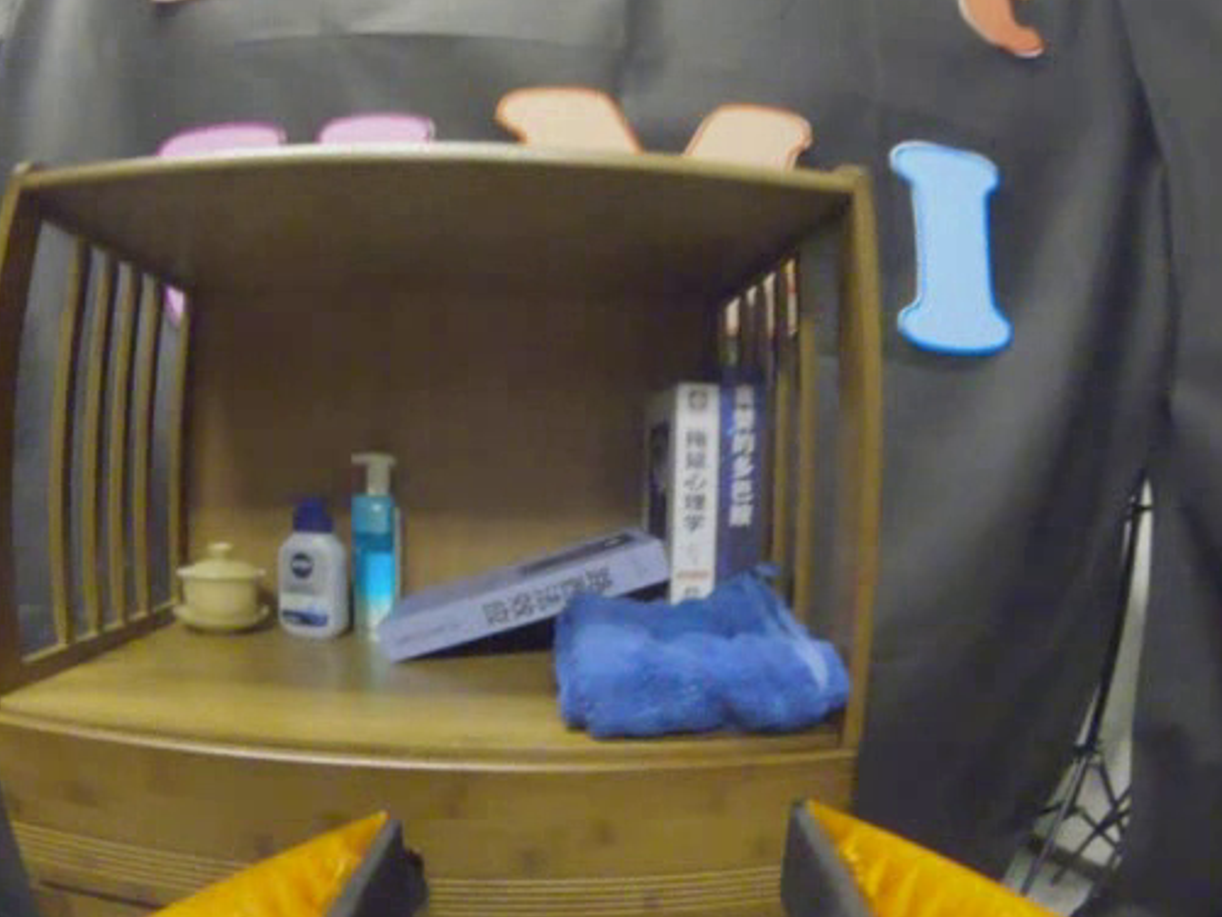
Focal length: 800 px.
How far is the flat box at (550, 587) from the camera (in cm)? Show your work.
Actual size ≈ 23.8 cm
Opposite edges: (388, 636), (666, 553)
Size in pixels = √((666 − 388)² + (636 − 553)²) = 290 px
Distance = focal length × actual size ÷ size in pixels = 800 × 23.8 ÷ 290 = 65.7 cm
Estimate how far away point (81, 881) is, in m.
0.396
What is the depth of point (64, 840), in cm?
39.4
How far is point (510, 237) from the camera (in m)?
0.598
